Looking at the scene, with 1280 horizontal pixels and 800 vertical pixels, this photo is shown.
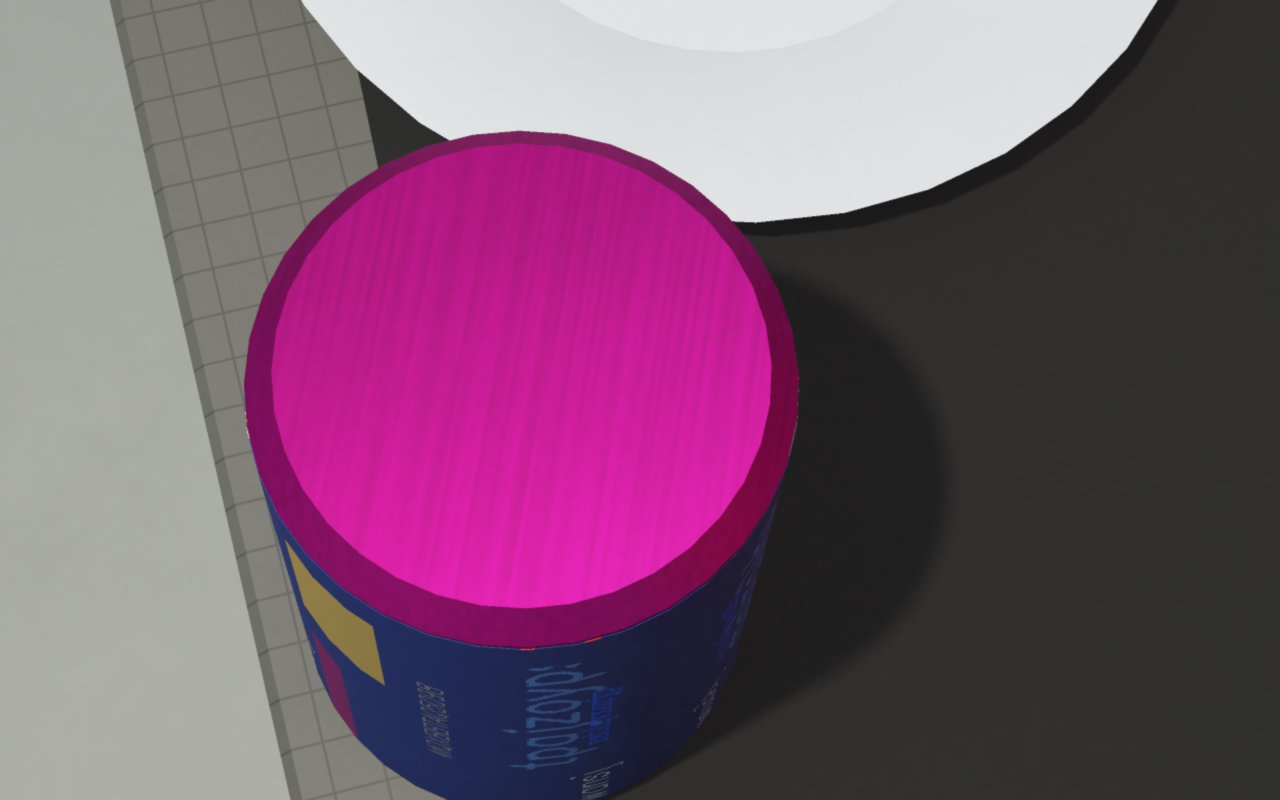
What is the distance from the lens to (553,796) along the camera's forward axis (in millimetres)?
417

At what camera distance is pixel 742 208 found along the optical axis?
1.499 ft

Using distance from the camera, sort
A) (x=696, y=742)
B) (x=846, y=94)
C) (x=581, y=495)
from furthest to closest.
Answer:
(x=846, y=94), (x=696, y=742), (x=581, y=495)

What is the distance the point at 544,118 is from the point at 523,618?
0.508 feet

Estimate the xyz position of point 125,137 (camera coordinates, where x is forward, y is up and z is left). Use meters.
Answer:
(1.210, 0.123, 0.241)

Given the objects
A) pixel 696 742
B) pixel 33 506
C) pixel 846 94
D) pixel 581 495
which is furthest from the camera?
pixel 33 506

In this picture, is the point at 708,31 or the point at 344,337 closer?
the point at 344,337

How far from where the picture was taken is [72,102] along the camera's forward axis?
1216 millimetres

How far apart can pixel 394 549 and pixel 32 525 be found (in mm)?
844

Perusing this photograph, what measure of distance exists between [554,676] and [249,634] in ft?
2.620

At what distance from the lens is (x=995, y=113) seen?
1.530ft

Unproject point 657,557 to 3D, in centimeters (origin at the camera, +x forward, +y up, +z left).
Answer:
(33.3, -2.0, -0.2)

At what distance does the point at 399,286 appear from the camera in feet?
1.132

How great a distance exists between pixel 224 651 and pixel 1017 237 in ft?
2.332

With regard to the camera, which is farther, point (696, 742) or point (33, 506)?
point (33, 506)

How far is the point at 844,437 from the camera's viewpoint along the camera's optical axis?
45.7 cm

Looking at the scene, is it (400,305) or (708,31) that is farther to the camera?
(708,31)

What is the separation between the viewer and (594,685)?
356mm

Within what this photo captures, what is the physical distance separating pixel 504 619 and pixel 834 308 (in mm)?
152

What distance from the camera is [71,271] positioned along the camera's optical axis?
118.5 cm

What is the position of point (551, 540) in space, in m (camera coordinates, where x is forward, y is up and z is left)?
(0.333, -0.018, 0.011)

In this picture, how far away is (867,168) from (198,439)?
0.739m

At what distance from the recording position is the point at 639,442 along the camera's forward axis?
0.338 metres
